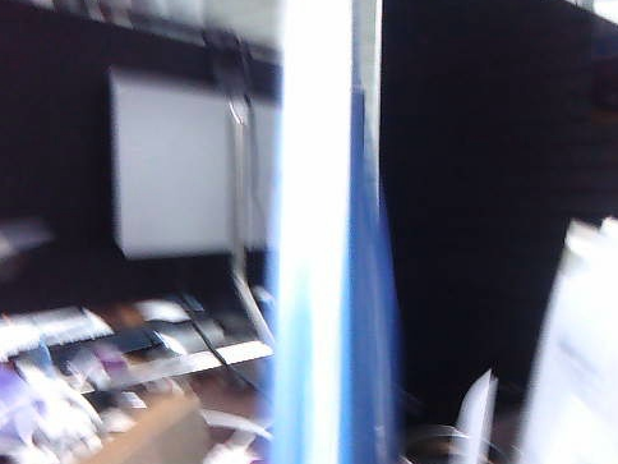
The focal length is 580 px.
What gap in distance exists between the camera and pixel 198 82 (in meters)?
0.92

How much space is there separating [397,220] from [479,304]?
127mm

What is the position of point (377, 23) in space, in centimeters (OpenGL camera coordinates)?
(4.5, 13.6, -38.4)

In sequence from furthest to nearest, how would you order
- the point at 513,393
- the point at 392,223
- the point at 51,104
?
the point at 51,104 > the point at 513,393 > the point at 392,223

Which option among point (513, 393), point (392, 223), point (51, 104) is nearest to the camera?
point (392, 223)

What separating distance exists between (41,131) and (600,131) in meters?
0.67

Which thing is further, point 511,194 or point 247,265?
point 247,265

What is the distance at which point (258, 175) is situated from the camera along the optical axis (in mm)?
970

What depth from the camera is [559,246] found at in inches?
22.06

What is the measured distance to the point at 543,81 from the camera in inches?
20.47

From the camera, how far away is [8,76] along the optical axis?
0.75m

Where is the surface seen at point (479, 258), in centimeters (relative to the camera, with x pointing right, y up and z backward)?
(14.2, -2.2, -47.3)

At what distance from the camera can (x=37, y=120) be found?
0.77 meters

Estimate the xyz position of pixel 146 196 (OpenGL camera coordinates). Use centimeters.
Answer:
(-22.9, 5.0, -84.5)

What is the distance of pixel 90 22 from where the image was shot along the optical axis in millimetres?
813

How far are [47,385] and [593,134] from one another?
0.70m

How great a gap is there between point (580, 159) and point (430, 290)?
25.8 centimetres

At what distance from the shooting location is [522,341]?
52.6 centimetres

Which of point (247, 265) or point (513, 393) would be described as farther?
point (247, 265)

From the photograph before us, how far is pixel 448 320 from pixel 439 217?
8.3cm

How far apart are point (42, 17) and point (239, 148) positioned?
1.019ft

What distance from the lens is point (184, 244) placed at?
0.89 m
